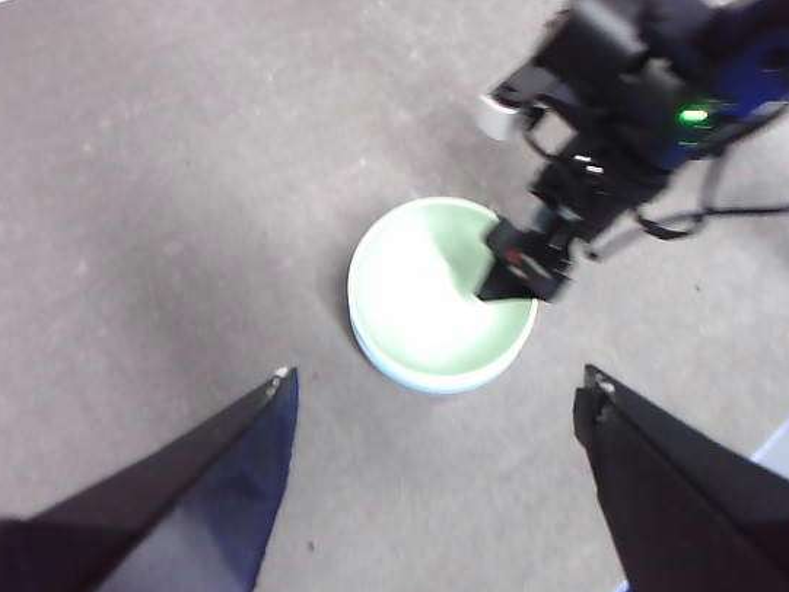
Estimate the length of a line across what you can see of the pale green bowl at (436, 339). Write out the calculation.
Actual span ≈ 15.3 cm
Edges: (394, 208), (476, 386)
Span in the image = √((476 − 394)² + (386 − 208)²) = 196 px
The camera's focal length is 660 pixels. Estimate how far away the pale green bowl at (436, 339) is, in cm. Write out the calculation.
Distance = focal length × actual span ÷ span in the image = 660 × 15.3 ÷ 196 = 51.5 cm
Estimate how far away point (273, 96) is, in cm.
66.8
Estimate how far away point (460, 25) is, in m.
0.763
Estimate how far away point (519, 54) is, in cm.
75.0
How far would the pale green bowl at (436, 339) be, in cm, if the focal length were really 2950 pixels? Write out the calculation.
Distance = focal length × actual span ÷ span in the image = 2950 × 15.3 ÷ 196 = 230.3 cm
